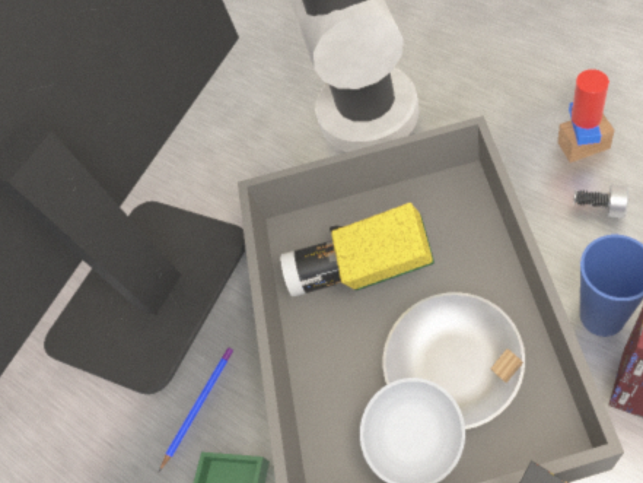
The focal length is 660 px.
Measured from the camera, the farther of the spot at <624, 174> and the cup at <617, 277> is the spot at <624, 174>.
The distance from the camera to the cylinder at <589, 98> is 69.4 cm.
Depth-wise, of the spot at <460, 3> and the spot at <330, 413>, the nearer is the spot at <330, 413>.
Straight-line distance, the cup at <617, 277> to the sponge at <382, 247>: 24.7 cm.
Looking through the camera, the sponge at <382, 247> is about 67.4 cm away.
Looking through the camera, the bolt at <605, 200> is about 71.8 cm away.
Taking depth into account, the cylinder at <589, 98> and the bolt at <605, 200> are 11.9 cm apart.
The camera is separated from the spot at <441, 420> by 63.4 cm.
